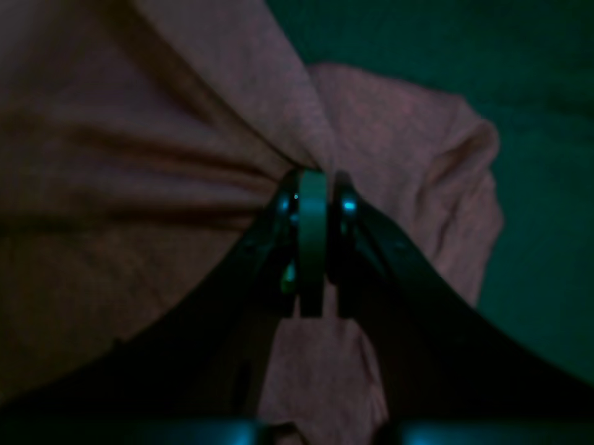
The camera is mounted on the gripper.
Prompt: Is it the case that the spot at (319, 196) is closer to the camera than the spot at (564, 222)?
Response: Yes.

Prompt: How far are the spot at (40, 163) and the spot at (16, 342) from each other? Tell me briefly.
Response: The spot at (40, 163) and the spot at (16, 342) are 7.9 cm apart.

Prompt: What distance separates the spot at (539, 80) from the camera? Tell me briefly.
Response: From the lens, the spot at (539, 80) is about 14.6 cm away.

